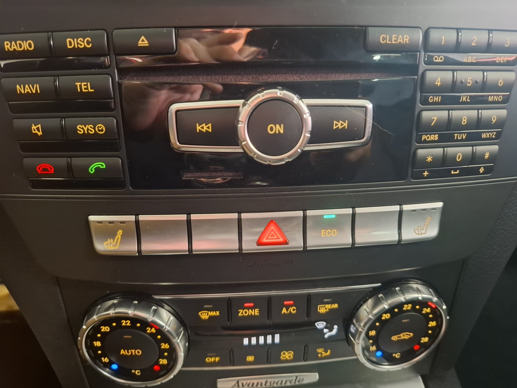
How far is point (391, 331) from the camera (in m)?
0.191
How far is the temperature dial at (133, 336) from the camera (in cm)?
18.7
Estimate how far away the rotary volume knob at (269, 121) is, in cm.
14.3
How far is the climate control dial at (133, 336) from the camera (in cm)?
18.7
